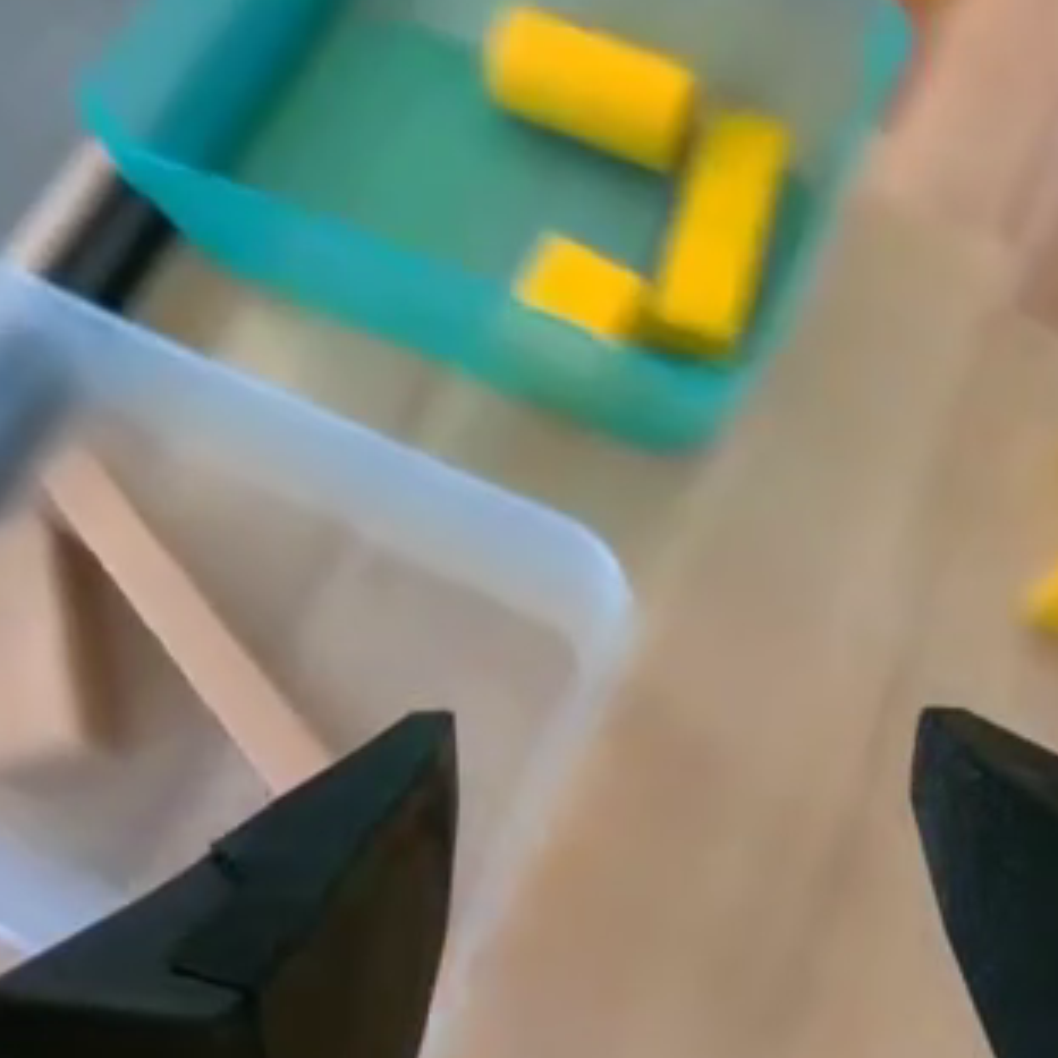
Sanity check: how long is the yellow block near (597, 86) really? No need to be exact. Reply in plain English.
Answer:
It comes to about 64mm.
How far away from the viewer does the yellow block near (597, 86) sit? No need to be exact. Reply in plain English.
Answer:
Close to 317mm.
